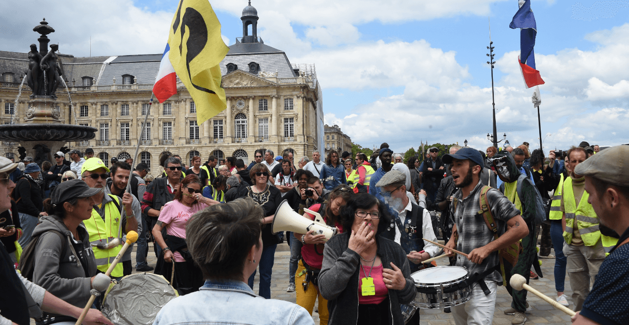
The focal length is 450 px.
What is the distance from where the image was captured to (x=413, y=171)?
424 inches

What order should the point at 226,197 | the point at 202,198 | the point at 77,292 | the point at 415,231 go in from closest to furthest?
the point at 77,292 < the point at 415,231 < the point at 202,198 < the point at 226,197

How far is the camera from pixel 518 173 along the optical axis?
218 inches

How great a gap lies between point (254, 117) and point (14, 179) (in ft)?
165

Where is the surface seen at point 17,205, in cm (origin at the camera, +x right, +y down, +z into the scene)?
(-423, 61, 640)

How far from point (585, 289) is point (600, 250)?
0.52 m

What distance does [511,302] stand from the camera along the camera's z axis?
6.02m

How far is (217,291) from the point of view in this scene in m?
1.65

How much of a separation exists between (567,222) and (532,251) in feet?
1.84

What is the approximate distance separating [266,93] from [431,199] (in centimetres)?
4947

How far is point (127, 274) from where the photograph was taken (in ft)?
16.9

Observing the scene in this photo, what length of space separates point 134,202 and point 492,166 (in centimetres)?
459

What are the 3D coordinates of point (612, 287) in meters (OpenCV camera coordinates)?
(1.01, 0.42, 1.52)

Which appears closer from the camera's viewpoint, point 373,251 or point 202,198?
point 373,251

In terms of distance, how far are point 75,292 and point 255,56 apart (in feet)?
198

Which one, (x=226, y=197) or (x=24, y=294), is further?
(x=226, y=197)

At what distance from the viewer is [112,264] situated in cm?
247

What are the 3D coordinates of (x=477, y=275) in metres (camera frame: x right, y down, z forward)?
(1.31, 0.91, 3.61)

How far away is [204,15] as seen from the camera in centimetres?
495

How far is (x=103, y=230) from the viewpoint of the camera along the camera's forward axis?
4.19m

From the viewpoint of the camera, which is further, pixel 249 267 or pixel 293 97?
pixel 293 97

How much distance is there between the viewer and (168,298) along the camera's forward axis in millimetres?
2811

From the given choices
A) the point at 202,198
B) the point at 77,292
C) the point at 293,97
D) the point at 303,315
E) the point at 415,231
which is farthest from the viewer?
the point at 293,97
